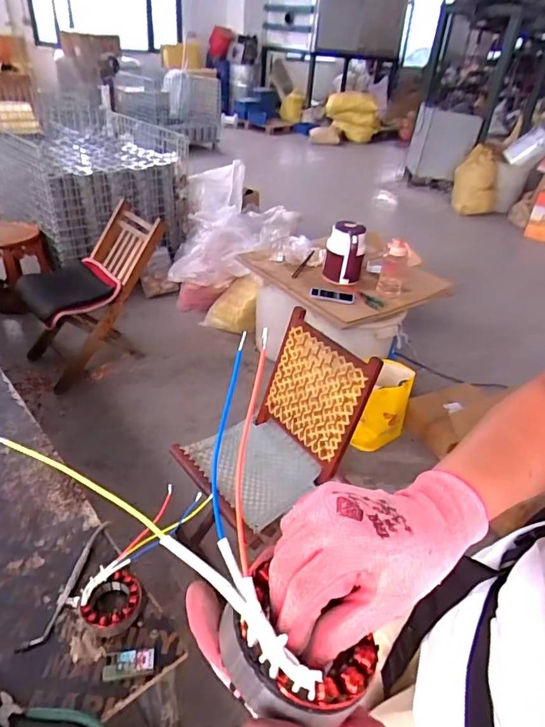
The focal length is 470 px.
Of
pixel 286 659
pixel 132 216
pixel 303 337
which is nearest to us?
pixel 286 659

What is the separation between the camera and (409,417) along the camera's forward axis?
1904 millimetres

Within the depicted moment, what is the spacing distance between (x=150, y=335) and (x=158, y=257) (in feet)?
1.756

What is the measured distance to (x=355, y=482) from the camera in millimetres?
1706

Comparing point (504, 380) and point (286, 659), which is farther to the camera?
point (504, 380)

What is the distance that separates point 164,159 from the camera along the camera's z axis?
2.510 meters

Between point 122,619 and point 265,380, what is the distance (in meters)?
1.410

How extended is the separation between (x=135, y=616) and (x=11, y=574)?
0.229m

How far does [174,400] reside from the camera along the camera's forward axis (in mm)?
1927

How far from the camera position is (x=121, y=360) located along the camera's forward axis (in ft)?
6.910

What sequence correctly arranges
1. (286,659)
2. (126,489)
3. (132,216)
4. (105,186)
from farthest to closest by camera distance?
(105,186), (132,216), (126,489), (286,659)

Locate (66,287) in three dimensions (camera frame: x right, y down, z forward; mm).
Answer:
(-808, -297, 1853)

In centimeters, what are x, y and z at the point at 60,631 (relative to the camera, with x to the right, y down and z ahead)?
(-31.3, 39.6, 69.9)

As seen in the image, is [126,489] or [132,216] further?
[132,216]

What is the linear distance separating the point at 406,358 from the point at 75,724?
76.95 inches

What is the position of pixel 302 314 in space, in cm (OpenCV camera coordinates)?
(7.6, -12.7, 122.2)

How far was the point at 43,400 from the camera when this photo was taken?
190.9 cm

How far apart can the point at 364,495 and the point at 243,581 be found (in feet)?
0.279

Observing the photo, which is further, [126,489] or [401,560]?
[126,489]

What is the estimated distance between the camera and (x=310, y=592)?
243 mm

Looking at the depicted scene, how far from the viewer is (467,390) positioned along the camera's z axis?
2.098 meters

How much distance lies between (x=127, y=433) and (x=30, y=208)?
139.3 cm

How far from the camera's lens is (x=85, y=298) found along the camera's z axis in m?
1.818
